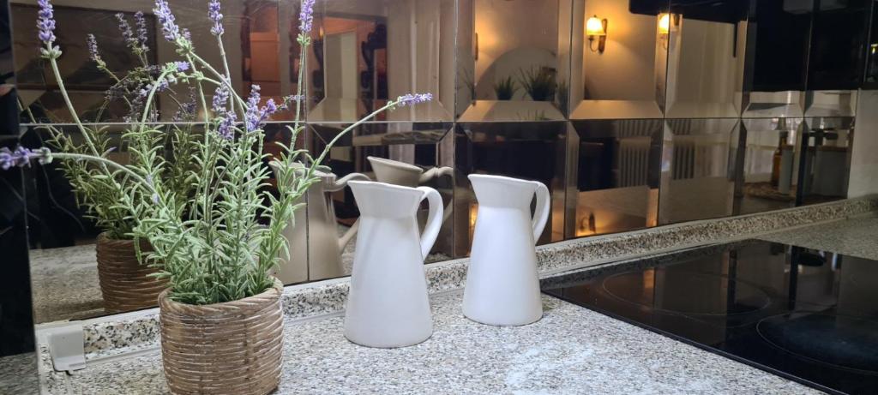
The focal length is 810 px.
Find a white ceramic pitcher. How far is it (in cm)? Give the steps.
Location: (392, 266)
Opposite edges: (385, 346), (397, 186)
Size in pixels = sqrt((397 - 385)**2 + (346 - 186)**2) = 160 px
Real size ~ 22.0 cm
Distance from the camera = focal length * real size / size in pixels = 810 * 22.0 / 160 = 111.4 cm
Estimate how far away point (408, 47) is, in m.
1.335
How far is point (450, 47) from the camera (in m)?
1.378
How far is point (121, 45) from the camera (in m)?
1.093
